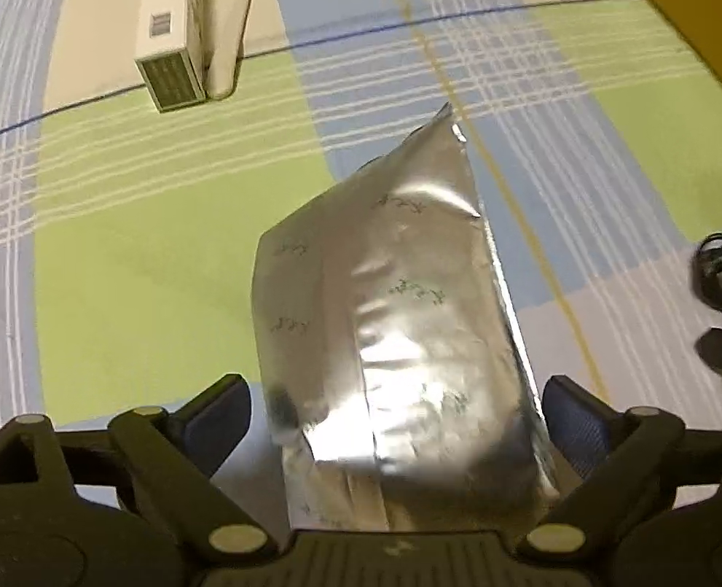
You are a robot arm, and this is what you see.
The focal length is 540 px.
**Question:** What's the depth of pixel x=419, y=460 in this frame?
(A) 26 mm
(B) 56 mm
(C) 117 mm
(D) 12 mm
**Answer:** C

**Question:** What depth does the camera see pixel x=192, y=354 at?
(A) 203 mm
(B) 730 mm
(C) 107 mm
(D) 385 mm
**Answer:** A

**Question:** Which is more close to camera, pixel x=439, y=381 or pixel x=670, y=458?
(A) pixel x=439, y=381
(B) pixel x=670, y=458
**Answer:** B

**Question:** Check whether the distance from the camera to pixel x=70, y=147 exceeds 300 mm.
(A) No
(B) Yes
**Answer:** A

**Question:** Need the closer of pixel x=232, y=463 and pixel x=120, y=232 to the camera.
(A) pixel x=120, y=232
(B) pixel x=232, y=463
**Answer:** B

**Question:** Pixel x=670, y=458 from pixel x=70, y=147, distance?
(A) 463 mm
(B) 277 mm
**Answer:** B

